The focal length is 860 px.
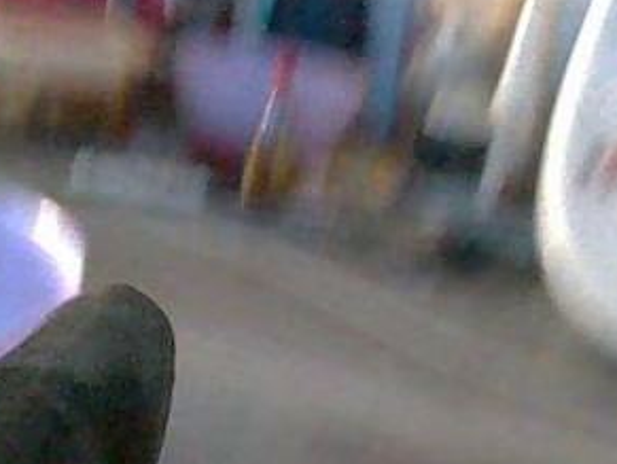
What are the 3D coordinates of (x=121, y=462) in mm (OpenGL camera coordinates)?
(-17, -22, -81)

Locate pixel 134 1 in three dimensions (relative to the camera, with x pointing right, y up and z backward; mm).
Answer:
(-123, 164, -636)

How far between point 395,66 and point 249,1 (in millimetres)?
133

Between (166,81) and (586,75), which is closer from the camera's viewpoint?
(586,75)

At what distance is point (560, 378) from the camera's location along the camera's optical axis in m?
0.350

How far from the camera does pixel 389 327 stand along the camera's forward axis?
36.8 cm

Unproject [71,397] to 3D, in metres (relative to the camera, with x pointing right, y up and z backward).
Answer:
(-0.020, -0.014, -0.072)

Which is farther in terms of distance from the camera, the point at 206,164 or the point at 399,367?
the point at 206,164

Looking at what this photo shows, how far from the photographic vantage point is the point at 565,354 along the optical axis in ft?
1.210

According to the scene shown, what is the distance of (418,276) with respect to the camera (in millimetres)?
417

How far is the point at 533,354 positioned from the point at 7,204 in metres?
0.221

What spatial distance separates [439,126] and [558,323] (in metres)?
0.200

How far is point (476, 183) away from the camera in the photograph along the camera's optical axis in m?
0.542

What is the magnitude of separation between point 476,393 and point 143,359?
262 millimetres

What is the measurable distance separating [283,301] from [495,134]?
0.232 metres

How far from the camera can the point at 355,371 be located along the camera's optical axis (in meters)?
0.332

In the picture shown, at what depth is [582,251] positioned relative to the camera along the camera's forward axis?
0.376m

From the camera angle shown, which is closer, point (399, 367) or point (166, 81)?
point (399, 367)

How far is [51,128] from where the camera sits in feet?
1.734

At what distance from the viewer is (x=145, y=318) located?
94 millimetres

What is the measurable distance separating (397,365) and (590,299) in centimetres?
9.4
